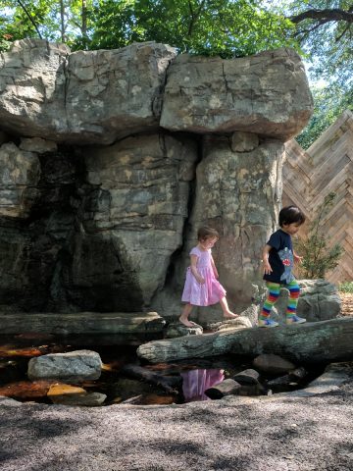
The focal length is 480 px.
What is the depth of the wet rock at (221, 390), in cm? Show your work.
Endpoints: (205, 394), (240, 384)
True span ≈ 26.8 cm
Span in the image = √((240 - 205)² + (394 - 384)²) = 36 px
Distance from the camera = focal length × true span / span in the image = 480 × 26.8 / 36 = 357.3 cm
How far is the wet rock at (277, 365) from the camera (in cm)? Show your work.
Endpoints: (253, 361), (295, 368)
True span ≈ 38.4 cm
Span in the image = √((295 - 253)² + (368 - 361)²) = 43 px
Distance from the camera = focal length × true span / span in the image = 480 × 38.4 / 43 = 428.7 cm
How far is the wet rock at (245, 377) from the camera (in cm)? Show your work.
Endpoints: (232, 377), (259, 377)
True span ≈ 21.4 cm
Span in the image = 259 - 232 = 27 px
Distance from the camera = focal length × true span / span in the image = 480 × 21.4 / 27 = 380.4 cm
